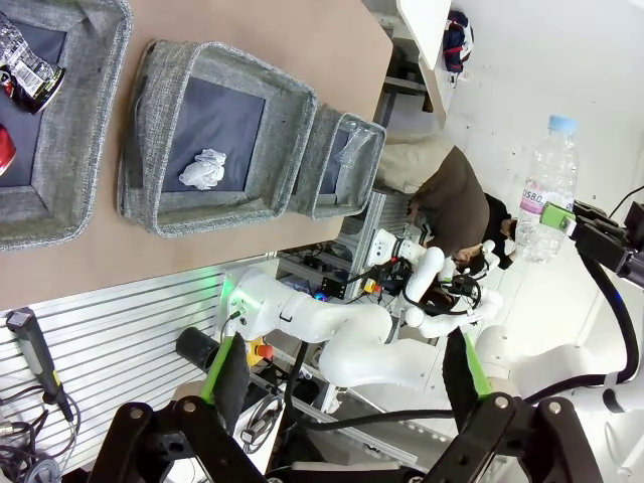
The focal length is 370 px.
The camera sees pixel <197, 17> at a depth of 37.9 cm.
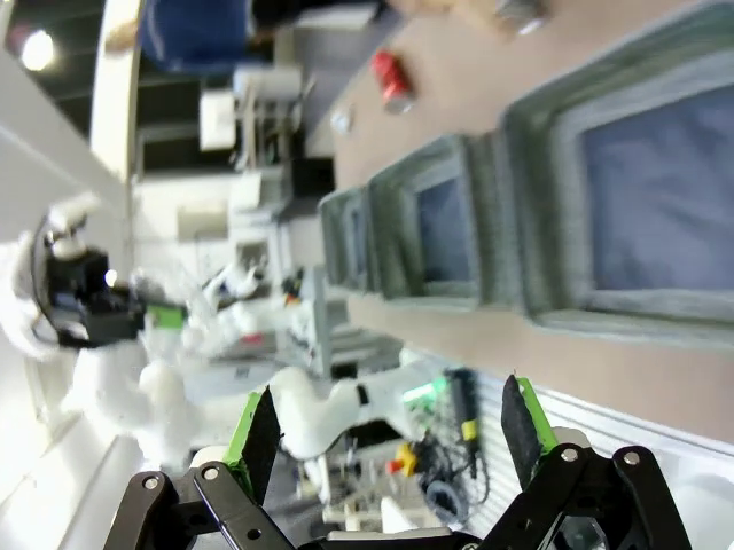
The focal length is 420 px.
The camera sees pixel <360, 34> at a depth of 329.9 cm.
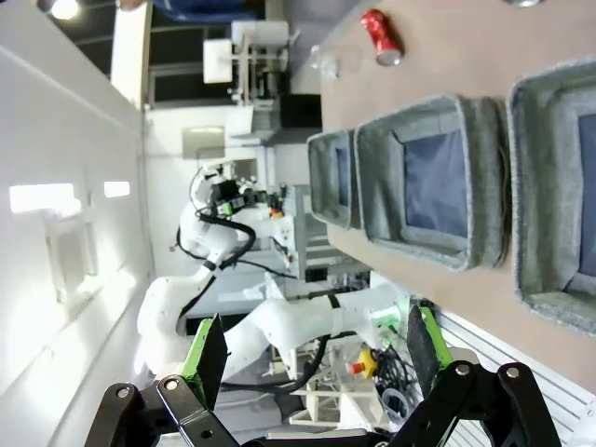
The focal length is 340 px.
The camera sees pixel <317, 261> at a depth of 249.9 cm.
